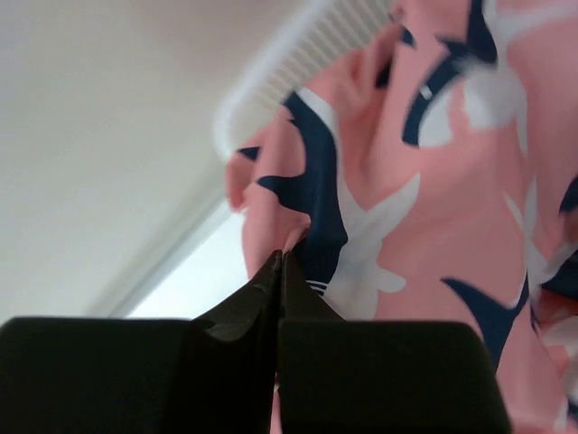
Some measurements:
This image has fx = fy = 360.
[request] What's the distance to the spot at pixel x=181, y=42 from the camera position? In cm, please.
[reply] Roughly 27.2 centimetres from the viewpoint.
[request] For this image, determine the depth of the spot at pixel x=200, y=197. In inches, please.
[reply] The spot at pixel x=200, y=197 sits about 18.0 inches away.
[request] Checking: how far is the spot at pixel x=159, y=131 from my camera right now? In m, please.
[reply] 0.331 metres, roughly.
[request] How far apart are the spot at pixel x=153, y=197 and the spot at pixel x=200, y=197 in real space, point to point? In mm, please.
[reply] Roughly 67 millimetres in a straight line.
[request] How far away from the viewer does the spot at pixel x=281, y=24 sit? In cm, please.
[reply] The spot at pixel x=281, y=24 sits about 30.9 centimetres away.
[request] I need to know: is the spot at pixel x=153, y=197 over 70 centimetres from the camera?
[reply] No
